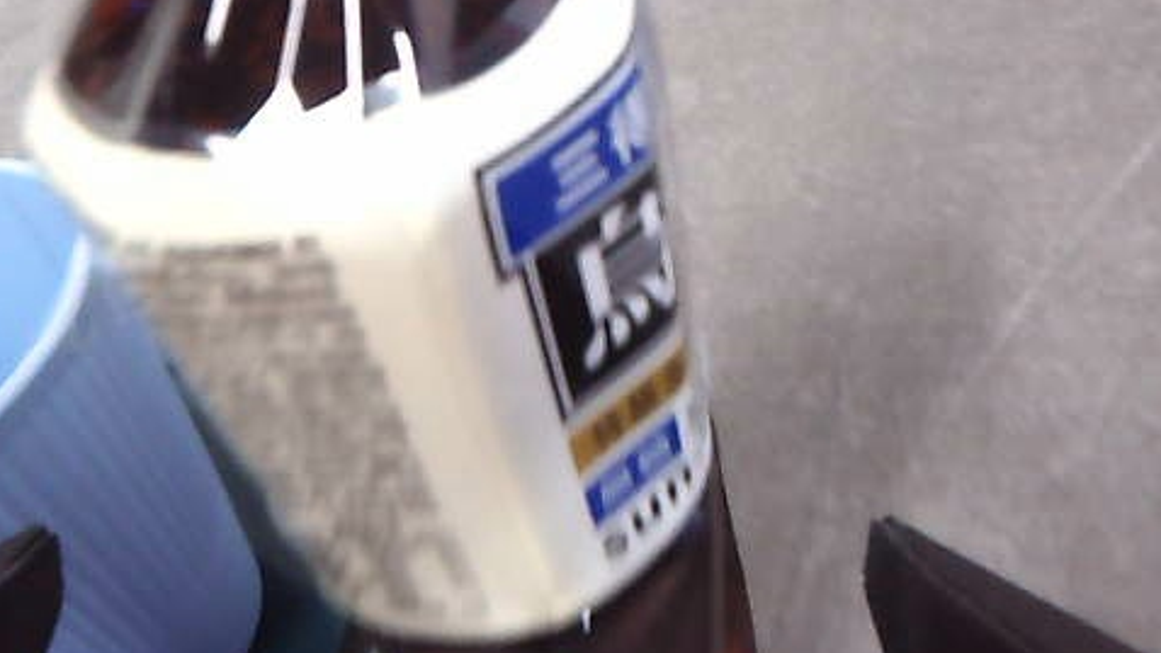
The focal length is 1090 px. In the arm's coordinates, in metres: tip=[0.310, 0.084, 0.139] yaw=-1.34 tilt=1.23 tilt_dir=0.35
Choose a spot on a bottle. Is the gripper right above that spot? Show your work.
Bottle: at (418, 326)
Spot straight below the gripper: (470, 558)
Offset right in the picture: about 0.007 m (measured in the arm's xy plane; from this camera angle, the point appears left of the landing spot)
Offset up in the picture: about -0.004 m
Picture right, in the arm's axes = (cos(yaw), sin(yaw)) = (cos(-1.34), sin(-1.34)) = (0.229, -0.973)
Picture up, in the arm's axes = (-sin(yaw), cos(yaw)) = (0.973, 0.229)
Move = offset right * picture right + offset up * picture up = 0.007 * (0.229, -0.973) + (-0.004) * (0.973, 0.229) = (-0.002, -0.008) m
Target = tip + move = (0.310, 0.084) + (-0.002, -0.008) = (0.308, 0.076) m
Length of the move = sqrt((-0.002)^2 + (-0.008)^2) = 0.008 m
Lined up (within 0.02 m)? 0.008 < 0.02, so yes
